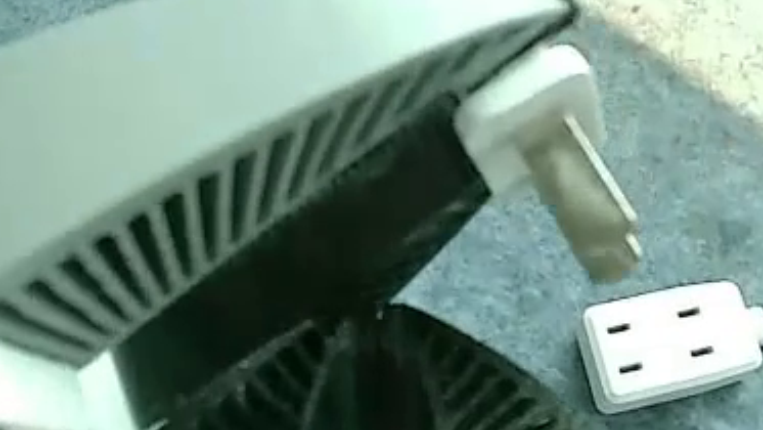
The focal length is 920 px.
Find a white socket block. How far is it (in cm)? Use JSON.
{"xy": [671, 347], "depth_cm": 27.0}
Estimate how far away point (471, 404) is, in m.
0.103
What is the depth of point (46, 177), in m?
0.077
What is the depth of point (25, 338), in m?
0.086
